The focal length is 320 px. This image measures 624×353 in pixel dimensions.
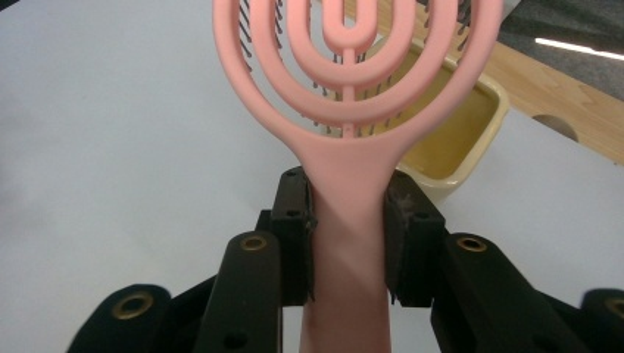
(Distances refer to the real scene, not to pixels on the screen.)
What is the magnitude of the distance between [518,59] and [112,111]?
0.426 m

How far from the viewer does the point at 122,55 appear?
325 mm

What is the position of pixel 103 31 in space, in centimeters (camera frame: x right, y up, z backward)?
(-22.1, 15.5, -33.8)

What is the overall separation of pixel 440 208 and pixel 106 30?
380 mm

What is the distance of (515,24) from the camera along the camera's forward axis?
121.8 centimetres

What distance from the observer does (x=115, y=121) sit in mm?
293

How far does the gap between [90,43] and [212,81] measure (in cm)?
14.4

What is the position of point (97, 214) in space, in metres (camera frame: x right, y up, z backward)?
(-0.173, -0.030, -0.257)

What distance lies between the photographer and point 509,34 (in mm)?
1196

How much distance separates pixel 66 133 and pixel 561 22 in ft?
5.257

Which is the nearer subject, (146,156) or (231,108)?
(146,156)

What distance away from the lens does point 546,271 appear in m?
0.241

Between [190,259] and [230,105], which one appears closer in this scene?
[190,259]

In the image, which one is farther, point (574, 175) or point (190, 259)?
point (574, 175)

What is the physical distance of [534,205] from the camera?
0.860ft

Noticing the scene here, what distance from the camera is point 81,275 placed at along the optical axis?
23.8 cm

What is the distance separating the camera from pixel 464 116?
198 millimetres

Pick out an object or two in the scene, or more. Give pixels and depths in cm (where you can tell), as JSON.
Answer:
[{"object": "brush", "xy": [353, 111]}, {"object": "cup", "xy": [456, 140], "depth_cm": 21.0}]
